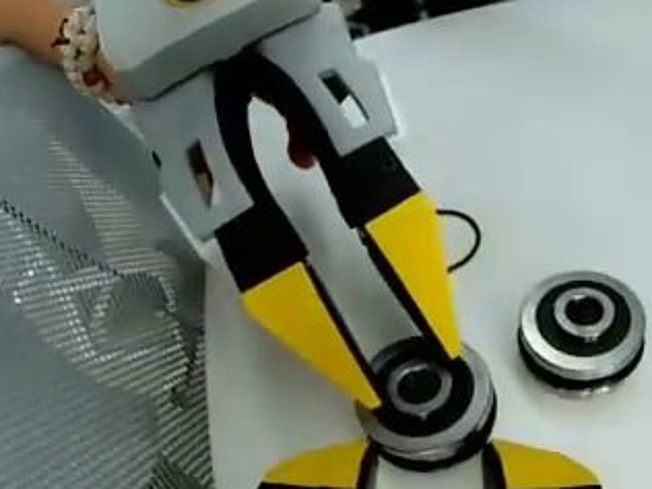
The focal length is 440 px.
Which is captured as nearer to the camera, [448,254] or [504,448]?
[504,448]

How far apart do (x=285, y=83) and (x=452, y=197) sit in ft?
0.347

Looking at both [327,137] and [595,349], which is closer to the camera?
[595,349]

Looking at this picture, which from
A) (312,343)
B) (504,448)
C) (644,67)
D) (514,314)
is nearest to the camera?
(504,448)

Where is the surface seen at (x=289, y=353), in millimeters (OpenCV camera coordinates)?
(-15, 43, 170)

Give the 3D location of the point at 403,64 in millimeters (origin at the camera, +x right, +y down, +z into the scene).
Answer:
(67, -169, 383)

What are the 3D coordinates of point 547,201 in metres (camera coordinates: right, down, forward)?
(0.100, -0.020, 0.179)

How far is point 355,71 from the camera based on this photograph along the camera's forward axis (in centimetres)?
13.5

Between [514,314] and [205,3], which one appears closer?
[205,3]

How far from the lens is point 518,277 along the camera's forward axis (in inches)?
6.08

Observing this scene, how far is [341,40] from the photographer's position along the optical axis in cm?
13.7

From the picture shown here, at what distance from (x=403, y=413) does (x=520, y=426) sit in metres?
0.036

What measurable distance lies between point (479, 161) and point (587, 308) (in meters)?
0.123

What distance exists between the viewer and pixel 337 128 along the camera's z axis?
0.130m

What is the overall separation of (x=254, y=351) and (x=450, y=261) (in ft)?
0.295

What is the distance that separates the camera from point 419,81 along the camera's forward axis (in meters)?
0.335

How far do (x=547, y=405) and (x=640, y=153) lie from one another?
0.151 metres

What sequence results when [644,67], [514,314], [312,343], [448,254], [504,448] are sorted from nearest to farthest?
[504,448], [312,343], [514,314], [448,254], [644,67]

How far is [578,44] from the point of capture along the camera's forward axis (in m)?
0.310

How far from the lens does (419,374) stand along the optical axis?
0.406ft

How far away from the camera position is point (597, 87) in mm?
243

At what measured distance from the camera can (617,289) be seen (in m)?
0.114

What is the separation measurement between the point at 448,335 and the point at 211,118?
0.325ft
